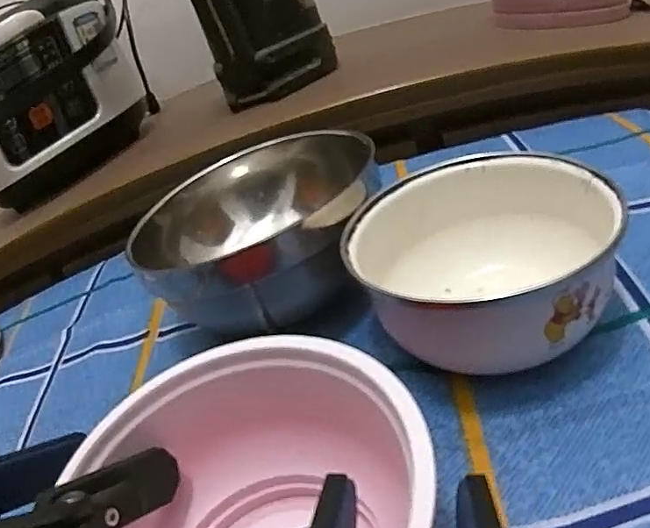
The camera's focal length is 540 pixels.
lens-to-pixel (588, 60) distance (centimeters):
35.6
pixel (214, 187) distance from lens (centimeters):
30.8
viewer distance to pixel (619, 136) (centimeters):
31.2
